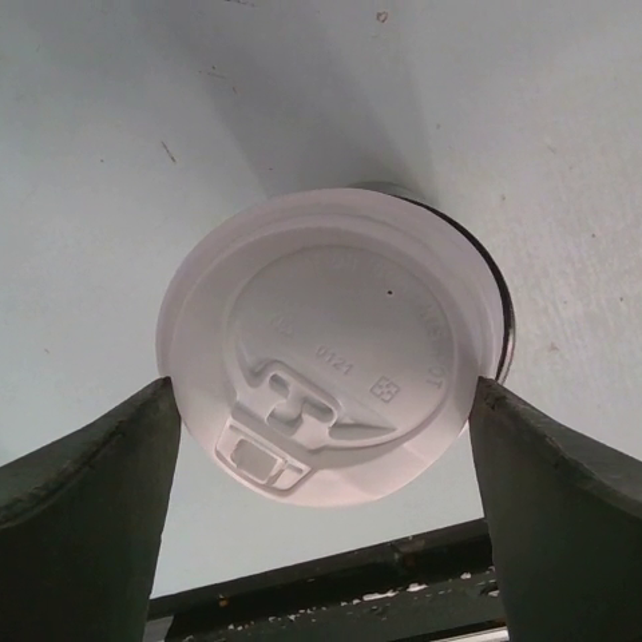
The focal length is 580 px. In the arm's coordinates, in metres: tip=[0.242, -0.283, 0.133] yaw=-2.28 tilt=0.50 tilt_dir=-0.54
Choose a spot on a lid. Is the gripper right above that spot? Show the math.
Lid: pixel (331, 335)
Spot straight below the gripper: (327, 383)
Error right in the picture ≈ 0.000 m
Error up in the picture ≈ 0.013 m
Picture right, in the arm's axes = (cos(yaw), sin(yaw)) = (cos(-2.28), sin(-2.28)) = (-0.651, -0.759)
Picture up, in the arm's axes = (-sin(yaw), cos(yaw)) = (0.759, -0.651)
Move = error right * picture right + error up * picture up = 0.000 * (-0.651, -0.759) + 0.013 * (0.759, -0.651) = (0.010, -0.008) m
Goal = tip + move = (0.242, -0.283) + (0.010, -0.008) = (0.252, -0.291) m
Distance to move = sqrt(0.010^2 + (-0.008)^2) = 0.013 m
Lined up (within 0.02 m)? 0.013 < 0.02, so yes
